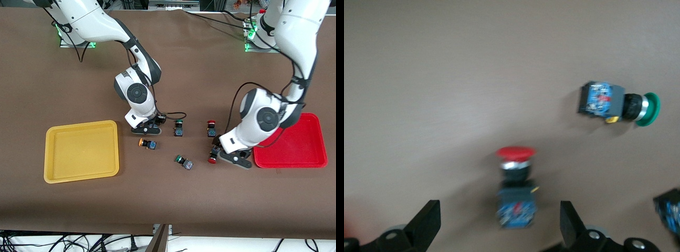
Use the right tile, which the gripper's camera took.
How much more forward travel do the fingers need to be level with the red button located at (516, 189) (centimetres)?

4.0 centimeters

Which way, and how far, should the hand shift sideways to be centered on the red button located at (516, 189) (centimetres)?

right: 1.4 centimeters

